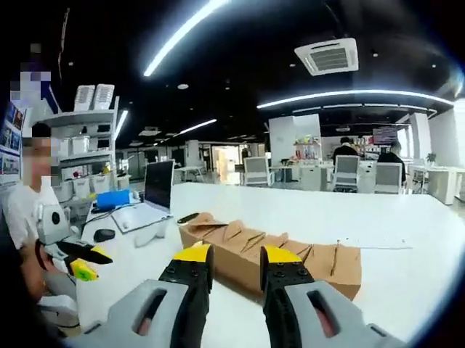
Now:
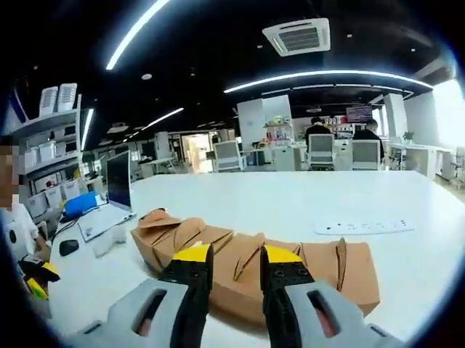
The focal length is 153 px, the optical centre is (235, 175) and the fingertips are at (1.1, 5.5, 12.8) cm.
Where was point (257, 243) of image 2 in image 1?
[281, 241]
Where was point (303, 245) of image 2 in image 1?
[314, 246]
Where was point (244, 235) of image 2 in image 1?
[272, 236]
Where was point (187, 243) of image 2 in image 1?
[231, 239]
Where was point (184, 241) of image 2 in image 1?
[228, 237]
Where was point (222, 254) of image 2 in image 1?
[255, 249]
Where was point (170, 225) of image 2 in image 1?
[216, 225]
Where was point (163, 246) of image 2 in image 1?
[212, 239]
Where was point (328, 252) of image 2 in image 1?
[328, 252]
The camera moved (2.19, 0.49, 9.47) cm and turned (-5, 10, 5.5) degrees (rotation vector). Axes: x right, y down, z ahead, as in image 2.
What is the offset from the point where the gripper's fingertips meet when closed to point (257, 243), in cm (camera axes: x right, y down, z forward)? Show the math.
Match in image 1: (281, 241)
Lens distortion: too large to triangulate
Estimated depth ≈ 18.4 cm
Right of the camera ≈ 2.8 cm
Down from the camera ≈ 8.8 cm
From the fingertips = (right, down, depth) − fingertips = (2.8, 8.8, 18.4) − (1.1, 5.5, 12.8) = (1.7, 3.3, 5.6) cm
Between the fingers? no
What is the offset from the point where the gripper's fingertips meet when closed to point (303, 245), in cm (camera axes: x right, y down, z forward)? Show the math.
Match in image 1: (314, 246)
Lens distortion: too large to triangulate
Estimated depth ≈ 16.8 cm
Right of the camera ≈ 8.6 cm
Down from the camera ≈ 9.0 cm
From the fingertips = (right, down, depth) − fingertips = (8.6, 9.0, 16.8) − (1.1, 5.5, 12.8) = (7.5, 3.5, 4.0) cm
Between the fingers? no
